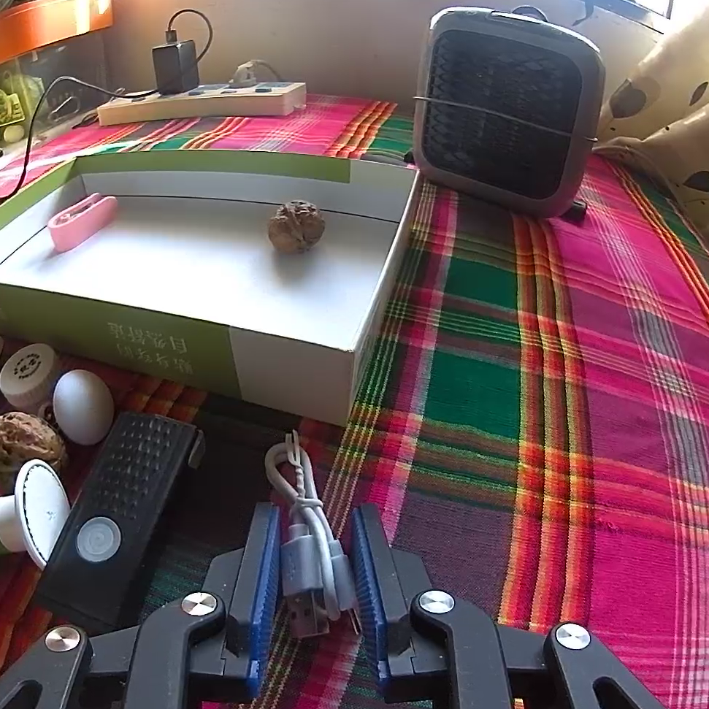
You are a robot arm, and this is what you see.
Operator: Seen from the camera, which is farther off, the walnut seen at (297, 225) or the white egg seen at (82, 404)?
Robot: the walnut
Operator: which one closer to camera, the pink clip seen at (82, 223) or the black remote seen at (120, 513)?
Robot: the black remote
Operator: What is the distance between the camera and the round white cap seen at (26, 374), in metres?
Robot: approximately 0.144 metres
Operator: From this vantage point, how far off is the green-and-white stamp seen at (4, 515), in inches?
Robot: approximately 4.0 inches
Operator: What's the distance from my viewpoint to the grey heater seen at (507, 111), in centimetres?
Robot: approximately 20.6 centimetres
